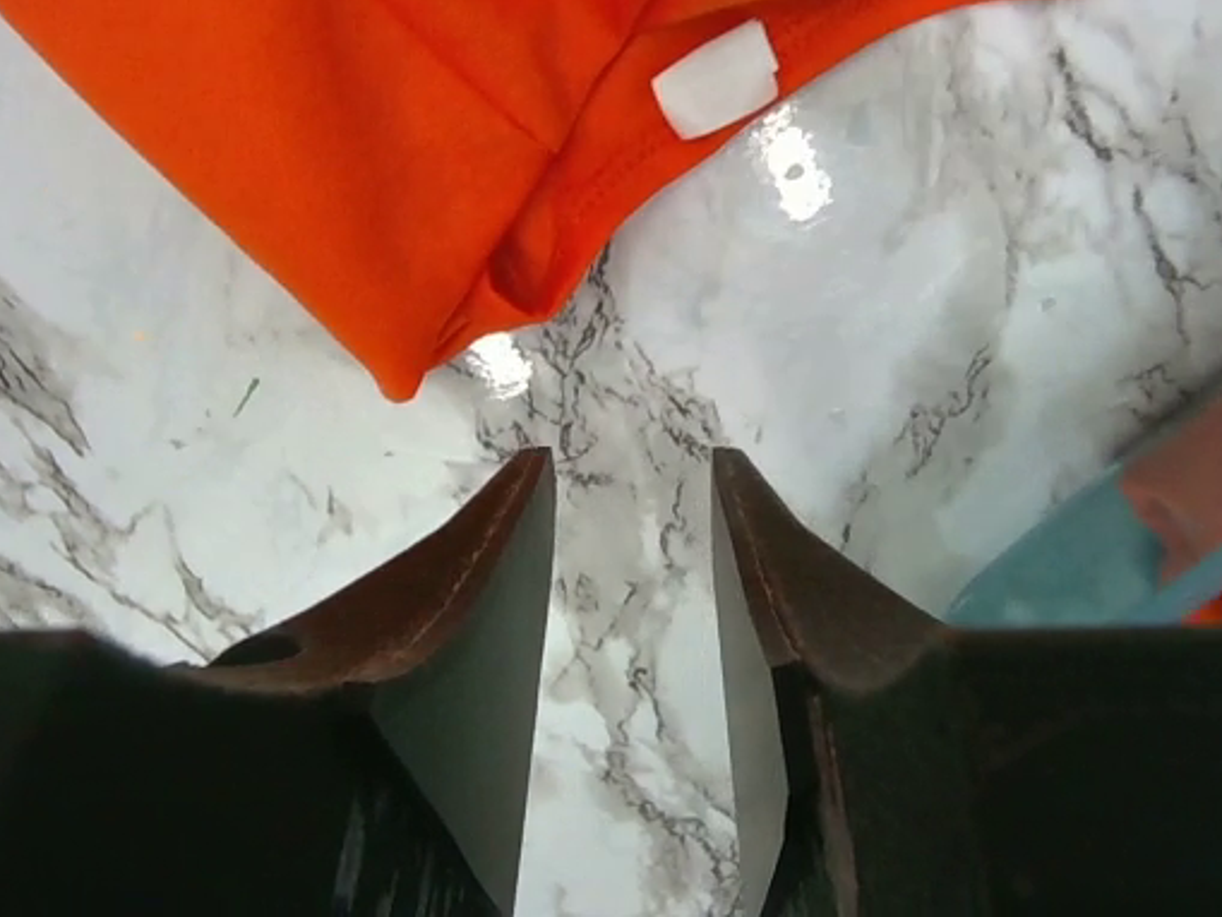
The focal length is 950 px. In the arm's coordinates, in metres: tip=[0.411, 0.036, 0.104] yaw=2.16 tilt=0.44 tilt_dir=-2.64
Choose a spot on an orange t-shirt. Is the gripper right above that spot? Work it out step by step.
Orange t-shirt: pixel (378, 3)
Spot straight below the gripper: (627, 273)
Offset right in the picture ≈ -0.050 m
Offset up in the picture ≈ 0.064 m
Picture right, in the arm's axes = (cos(yaw), sin(yaw)) = (cos(2.16), sin(2.16)) = (-0.556, 0.831)
Picture up, in the arm's axes = (-sin(yaw), cos(yaw)) = (-0.831, -0.556)
Move = offset right · picture right + offset up · picture up = -0.050 · (-0.556, 0.831) + 0.064 · (-0.831, -0.556) = (-0.025, -0.077) m
Goal = tip + move = (0.411, 0.036) + (-0.025, -0.077) = (0.386, -0.041) m
Length of the move = √((-0.025)² + (-0.077)²) = 0.081 m
Lined up (within 0.02 m)? 0.081 ≥ 0.02, so no
